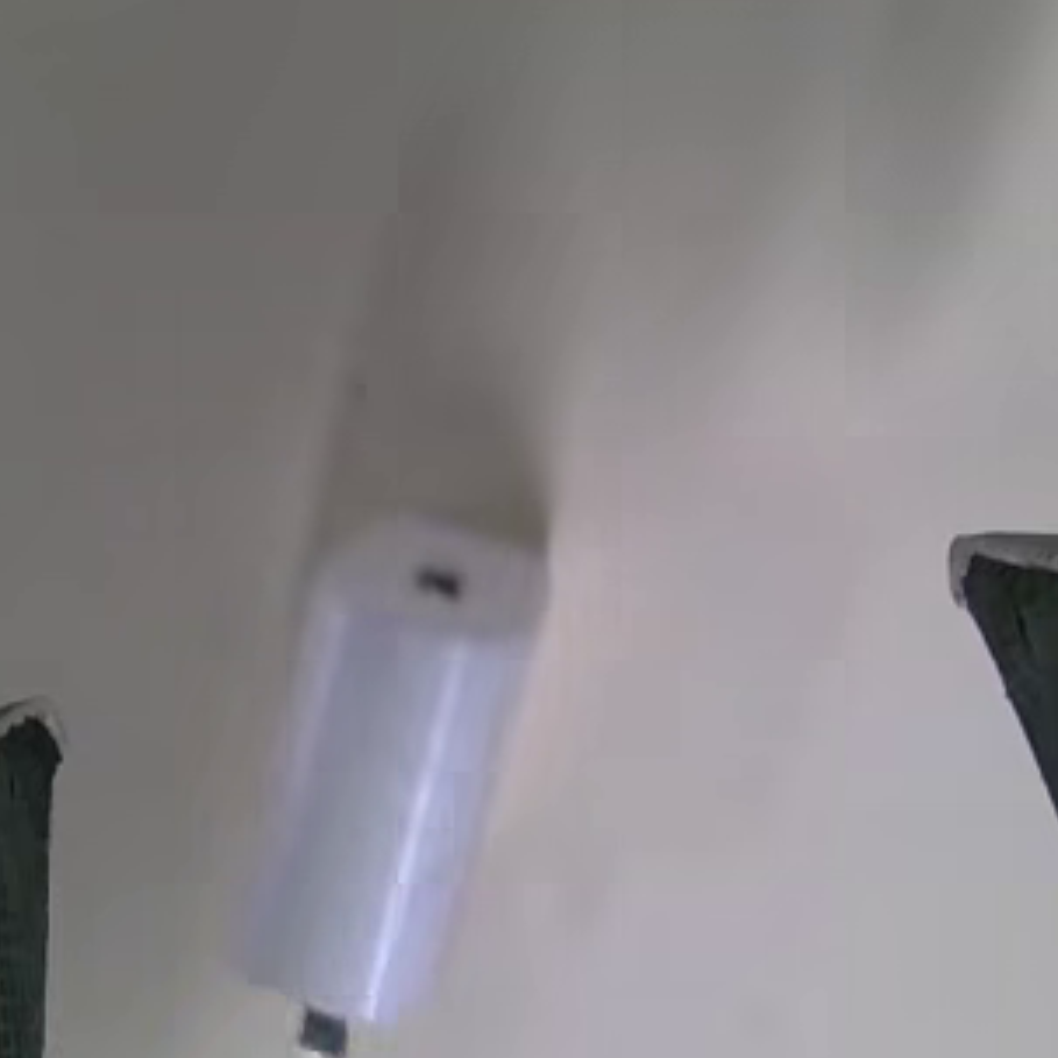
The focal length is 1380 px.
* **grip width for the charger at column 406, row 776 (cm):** 2.3
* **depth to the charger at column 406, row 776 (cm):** 14.8
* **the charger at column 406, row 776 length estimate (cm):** 6.3
